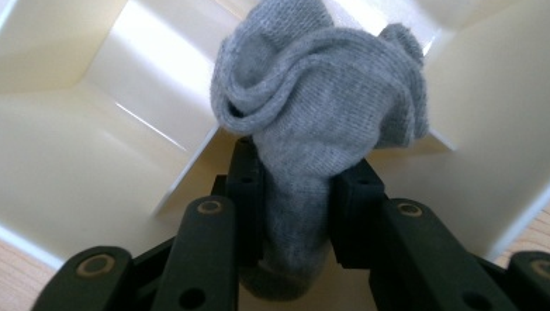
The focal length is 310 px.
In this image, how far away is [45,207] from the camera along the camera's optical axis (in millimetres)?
64

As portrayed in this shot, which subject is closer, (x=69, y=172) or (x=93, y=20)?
(x=69, y=172)

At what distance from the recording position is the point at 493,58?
0.096 m

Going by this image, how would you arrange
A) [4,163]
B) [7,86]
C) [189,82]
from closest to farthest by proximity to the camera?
1. [4,163]
2. [7,86]
3. [189,82]

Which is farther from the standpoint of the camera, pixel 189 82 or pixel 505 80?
pixel 189 82

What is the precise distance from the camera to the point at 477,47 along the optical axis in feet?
0.350

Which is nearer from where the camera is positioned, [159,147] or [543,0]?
[543,0]

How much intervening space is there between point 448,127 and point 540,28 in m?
0.035

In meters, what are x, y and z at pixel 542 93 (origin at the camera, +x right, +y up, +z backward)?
(0.062, 0.014, -0.072)

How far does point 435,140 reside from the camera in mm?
87

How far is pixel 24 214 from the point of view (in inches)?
2.33

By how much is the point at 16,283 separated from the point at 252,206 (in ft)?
0.472

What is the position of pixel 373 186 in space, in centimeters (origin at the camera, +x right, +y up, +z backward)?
(2.4, -0.7, -7.4)

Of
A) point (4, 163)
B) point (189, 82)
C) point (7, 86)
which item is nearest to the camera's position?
point (4, 163)

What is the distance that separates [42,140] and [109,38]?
0.055 meters

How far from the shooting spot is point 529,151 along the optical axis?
66mm

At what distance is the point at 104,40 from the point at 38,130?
0.050 metres

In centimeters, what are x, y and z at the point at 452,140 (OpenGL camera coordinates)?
(5.1, 0.5, -8.9)

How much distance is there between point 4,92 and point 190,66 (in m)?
0.060

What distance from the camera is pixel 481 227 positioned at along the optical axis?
64 mm

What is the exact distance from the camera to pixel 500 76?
0.088m

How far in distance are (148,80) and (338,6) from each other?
3.20 inches

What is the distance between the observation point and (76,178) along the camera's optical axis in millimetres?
79
